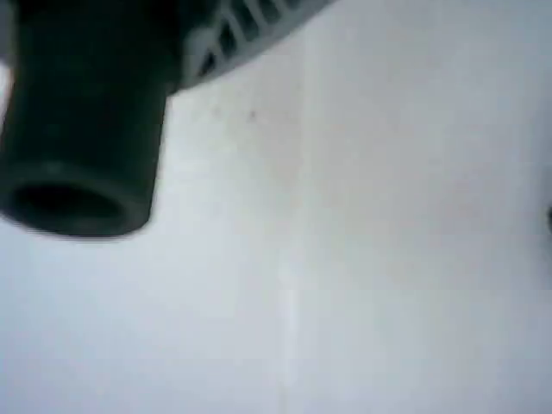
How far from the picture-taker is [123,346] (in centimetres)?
22.2

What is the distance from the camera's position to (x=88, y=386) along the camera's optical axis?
0.214m

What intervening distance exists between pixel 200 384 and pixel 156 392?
24mm

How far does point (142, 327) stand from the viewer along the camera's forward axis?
0.742ft

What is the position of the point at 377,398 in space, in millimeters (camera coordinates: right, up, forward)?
(49, -103, 210)

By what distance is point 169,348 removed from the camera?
22.2 centimetres

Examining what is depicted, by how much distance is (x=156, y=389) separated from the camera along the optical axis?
0.699ft

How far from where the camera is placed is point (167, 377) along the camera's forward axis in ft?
0.707

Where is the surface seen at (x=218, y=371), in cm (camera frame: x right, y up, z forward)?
(-3.7, -9.1, 21.7)

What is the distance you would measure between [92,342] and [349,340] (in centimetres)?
14.7

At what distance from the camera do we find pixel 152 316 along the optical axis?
0.750ft

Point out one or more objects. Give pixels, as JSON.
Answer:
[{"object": "sleeve", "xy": [82, 129]}]

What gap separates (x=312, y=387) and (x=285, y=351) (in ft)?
0.077

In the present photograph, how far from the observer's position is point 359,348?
0.725ft

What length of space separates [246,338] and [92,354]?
0.285ft
